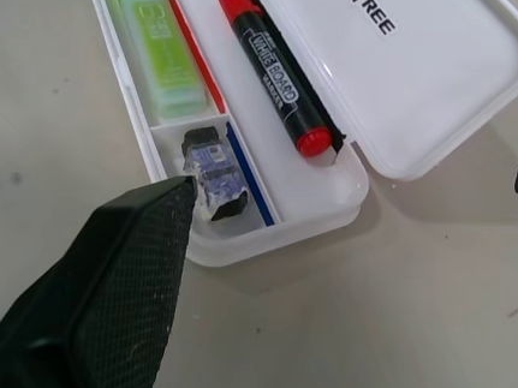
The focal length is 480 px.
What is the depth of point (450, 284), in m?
0.202
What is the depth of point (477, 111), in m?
0.189
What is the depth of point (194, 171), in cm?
20.2
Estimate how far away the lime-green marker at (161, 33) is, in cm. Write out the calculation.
Physical size: about 2.3 cm
Endpoints: (133, 43), (178, 28)
Size in the image = sqrt((178 - 133)^2 + (43 - 28)^2) = 47 px
Distance = focal length * physical size / size in the image = 480 * 2.3 / 47 = 23.5 cm
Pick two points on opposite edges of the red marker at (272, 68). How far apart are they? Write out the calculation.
Physical size: about 1.6 cm
Endpoints: (258, 77), (286, 61)
Size in the image = sqrt((286 - 258)^2 + (77 - 61)^2) = 32 px
